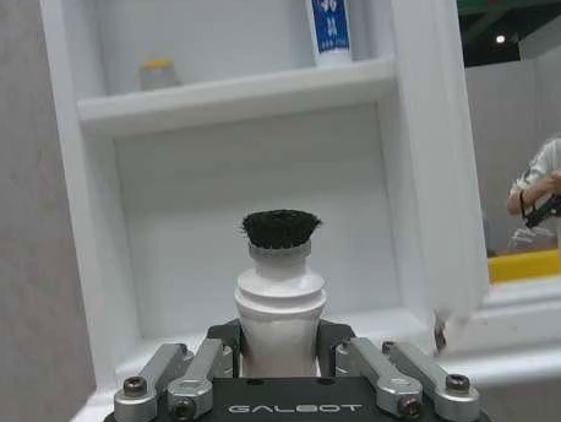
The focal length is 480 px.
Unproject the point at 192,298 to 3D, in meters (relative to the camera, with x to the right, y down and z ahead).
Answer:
(-0.090, 0.090, 0.486)

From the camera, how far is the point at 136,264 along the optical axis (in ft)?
1.587

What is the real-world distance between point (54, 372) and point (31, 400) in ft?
0.138

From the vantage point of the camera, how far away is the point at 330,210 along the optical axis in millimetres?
490

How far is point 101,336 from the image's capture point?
388 millimetres

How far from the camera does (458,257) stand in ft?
1.296

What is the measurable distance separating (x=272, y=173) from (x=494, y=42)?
9.42 inches

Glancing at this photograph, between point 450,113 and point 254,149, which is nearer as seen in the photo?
point 450,113

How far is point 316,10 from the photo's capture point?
437mm

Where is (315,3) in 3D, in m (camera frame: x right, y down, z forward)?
(0.031, -0.186, 0.436)

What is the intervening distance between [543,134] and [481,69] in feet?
0.278

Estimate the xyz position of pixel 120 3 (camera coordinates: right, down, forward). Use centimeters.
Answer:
(-16.2, -20.9, 48.0)

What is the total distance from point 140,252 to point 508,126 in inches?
14.84

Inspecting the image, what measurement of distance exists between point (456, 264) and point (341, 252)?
125 millimetres

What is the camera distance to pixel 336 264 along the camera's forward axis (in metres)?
0.490

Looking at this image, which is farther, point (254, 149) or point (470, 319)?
point (254, 149)

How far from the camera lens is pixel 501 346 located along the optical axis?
0.392 m

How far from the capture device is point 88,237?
0.388m

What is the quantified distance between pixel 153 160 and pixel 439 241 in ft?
0.929

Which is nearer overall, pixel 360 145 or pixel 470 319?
pixel 470 319

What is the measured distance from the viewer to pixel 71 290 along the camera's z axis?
19.57 inches
